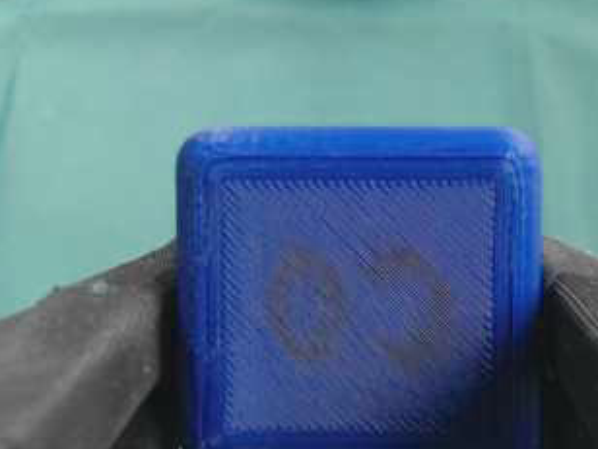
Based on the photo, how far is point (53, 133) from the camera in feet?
1.75

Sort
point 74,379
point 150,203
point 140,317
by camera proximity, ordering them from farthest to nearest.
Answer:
point 150,203 > point 140,317 > point 74,379

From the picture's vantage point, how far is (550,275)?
0.487 ft

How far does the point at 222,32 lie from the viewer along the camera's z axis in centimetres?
57.2

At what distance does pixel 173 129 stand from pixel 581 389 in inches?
16.33

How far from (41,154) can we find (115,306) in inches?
15.90

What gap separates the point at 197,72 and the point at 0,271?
131 millimetres

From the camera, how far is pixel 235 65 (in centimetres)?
55.9

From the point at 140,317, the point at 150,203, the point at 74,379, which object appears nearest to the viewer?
the point at 74,379

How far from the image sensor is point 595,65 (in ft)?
1.84

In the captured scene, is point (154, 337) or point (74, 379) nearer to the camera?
point (74, 379)

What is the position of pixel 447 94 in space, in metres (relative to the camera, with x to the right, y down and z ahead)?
(0.066, -0.058, 0.547)

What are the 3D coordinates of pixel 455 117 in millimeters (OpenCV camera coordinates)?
(68, -47, 539)

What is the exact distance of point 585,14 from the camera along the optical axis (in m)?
0.58

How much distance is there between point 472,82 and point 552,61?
40 millimetres

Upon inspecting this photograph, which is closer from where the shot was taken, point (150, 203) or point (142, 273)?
point (142, 273)

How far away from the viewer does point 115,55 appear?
56.2 centimetres

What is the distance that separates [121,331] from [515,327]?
0.05m

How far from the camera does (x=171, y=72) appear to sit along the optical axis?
1.824 ft

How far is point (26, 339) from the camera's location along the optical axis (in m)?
0.12

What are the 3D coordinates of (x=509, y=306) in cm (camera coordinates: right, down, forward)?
(2.6, 1.0, 14.9)

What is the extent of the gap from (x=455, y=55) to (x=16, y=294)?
224mm
